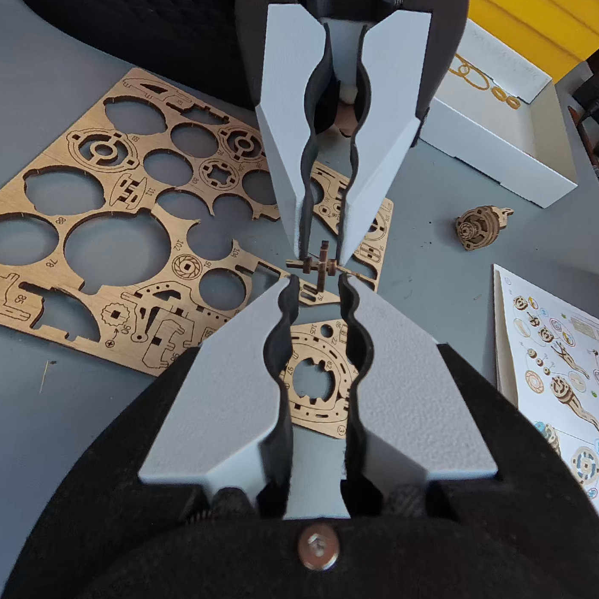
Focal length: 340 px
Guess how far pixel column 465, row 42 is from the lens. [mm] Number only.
379

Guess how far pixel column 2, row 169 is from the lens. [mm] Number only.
167

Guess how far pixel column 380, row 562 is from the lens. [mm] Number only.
47

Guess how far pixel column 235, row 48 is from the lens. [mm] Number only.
230

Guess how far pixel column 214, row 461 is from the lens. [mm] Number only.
66

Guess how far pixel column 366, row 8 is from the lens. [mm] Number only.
148

